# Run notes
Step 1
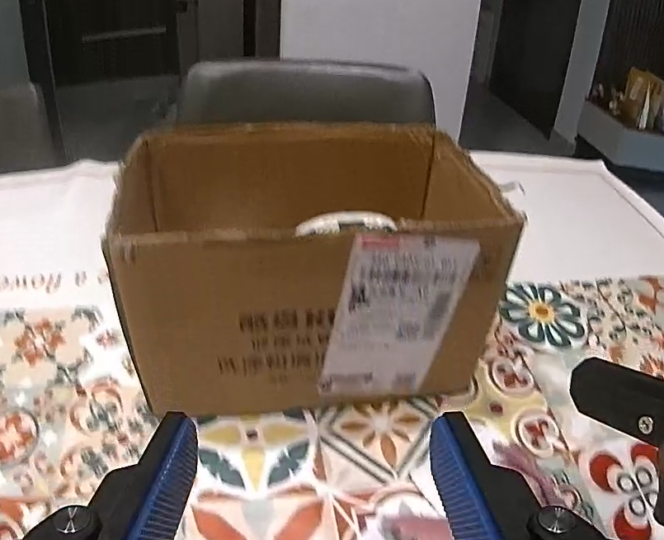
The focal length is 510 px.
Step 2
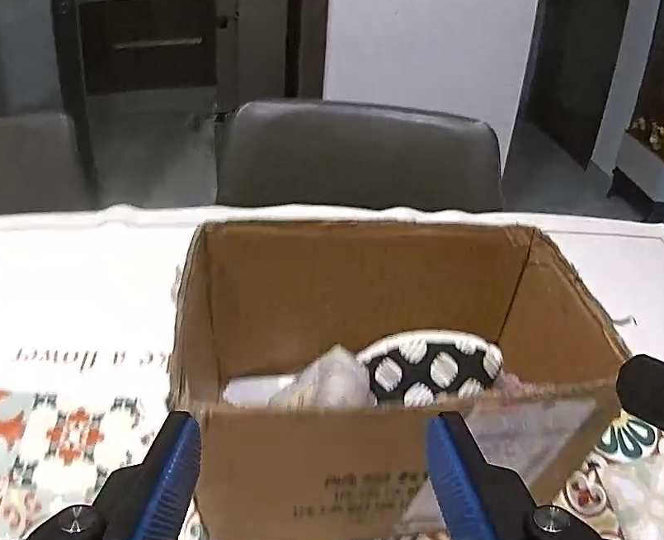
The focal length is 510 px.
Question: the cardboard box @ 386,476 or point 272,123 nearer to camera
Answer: cardboard box @ 386,476

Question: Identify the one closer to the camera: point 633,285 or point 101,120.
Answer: point 633,285

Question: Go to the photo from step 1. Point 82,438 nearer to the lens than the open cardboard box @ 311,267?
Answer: No

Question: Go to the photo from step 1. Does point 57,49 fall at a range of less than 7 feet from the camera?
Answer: No

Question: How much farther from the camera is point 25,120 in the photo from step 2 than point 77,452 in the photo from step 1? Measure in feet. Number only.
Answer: 0.9

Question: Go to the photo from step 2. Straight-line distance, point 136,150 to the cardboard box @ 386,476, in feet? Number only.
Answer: 8.2

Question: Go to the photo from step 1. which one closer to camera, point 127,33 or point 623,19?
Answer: point 623,19

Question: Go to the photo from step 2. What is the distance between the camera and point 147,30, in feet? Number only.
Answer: 9.4

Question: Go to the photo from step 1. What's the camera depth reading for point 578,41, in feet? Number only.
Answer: 7.8

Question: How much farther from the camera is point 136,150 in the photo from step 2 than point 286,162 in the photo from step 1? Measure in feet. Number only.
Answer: 6.6

